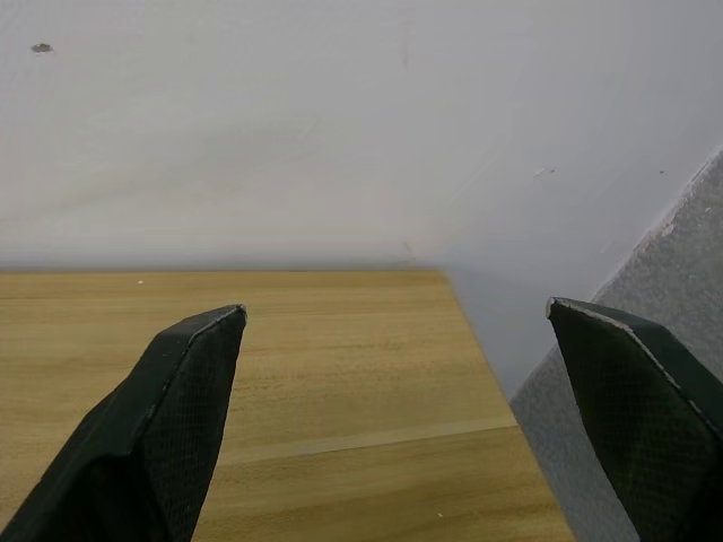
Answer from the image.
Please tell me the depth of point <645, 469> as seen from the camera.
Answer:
~6.9 cm
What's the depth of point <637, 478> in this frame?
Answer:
~7.0 cm
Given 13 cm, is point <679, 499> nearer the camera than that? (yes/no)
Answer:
Yes
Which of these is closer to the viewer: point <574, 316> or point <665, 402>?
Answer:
Point <665, 402>
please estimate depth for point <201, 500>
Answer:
~7.7 cm
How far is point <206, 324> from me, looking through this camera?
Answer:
~8.4 cm
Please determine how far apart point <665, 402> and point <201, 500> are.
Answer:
~7.8 cm
